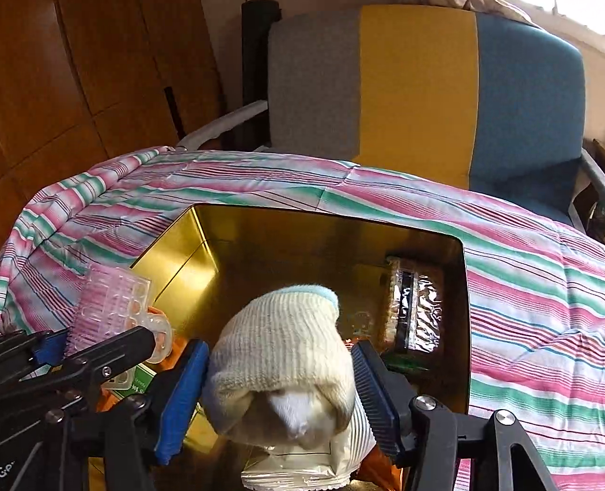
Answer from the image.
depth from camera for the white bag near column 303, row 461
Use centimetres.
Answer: 9.4
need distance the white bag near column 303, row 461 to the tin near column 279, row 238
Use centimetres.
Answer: 21.6
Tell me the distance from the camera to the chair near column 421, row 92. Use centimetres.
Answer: 72.8
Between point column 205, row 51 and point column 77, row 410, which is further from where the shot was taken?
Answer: point column 205, row 51
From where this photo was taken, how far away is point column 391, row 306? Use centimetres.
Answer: 20.4
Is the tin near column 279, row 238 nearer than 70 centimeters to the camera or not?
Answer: yes
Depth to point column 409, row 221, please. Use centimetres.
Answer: 31.9
